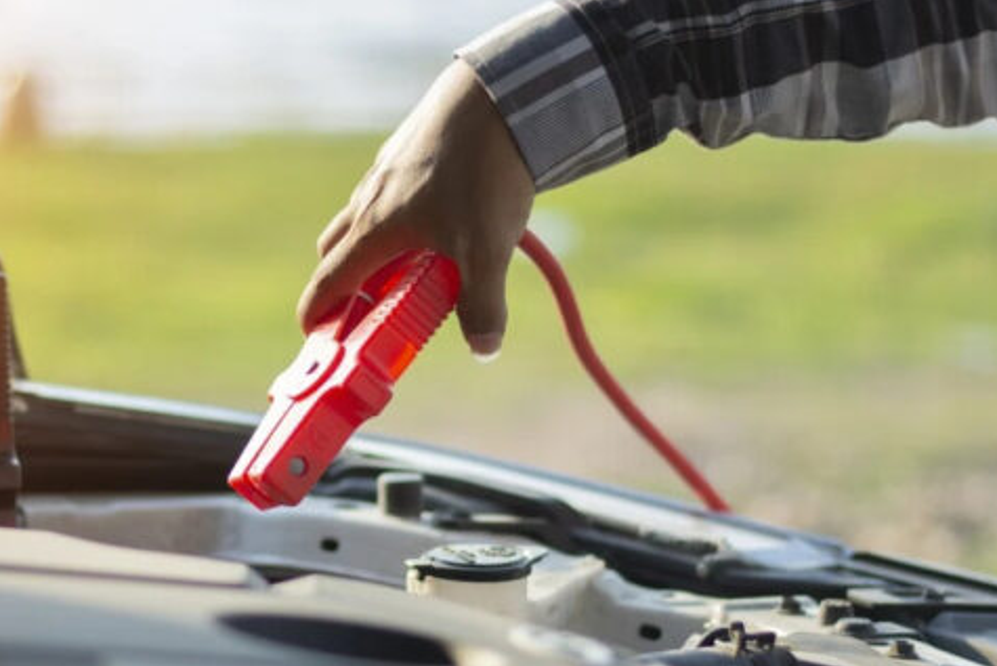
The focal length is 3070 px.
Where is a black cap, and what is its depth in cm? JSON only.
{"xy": [477, 562], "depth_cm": 150.0}
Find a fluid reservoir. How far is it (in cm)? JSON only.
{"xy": [475, 574], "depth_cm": 149.1}
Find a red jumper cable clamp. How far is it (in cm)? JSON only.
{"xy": [345, 377], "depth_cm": 137.5}
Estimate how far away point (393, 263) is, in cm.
138.0
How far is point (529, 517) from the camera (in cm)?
179.5
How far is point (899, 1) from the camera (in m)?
1.50
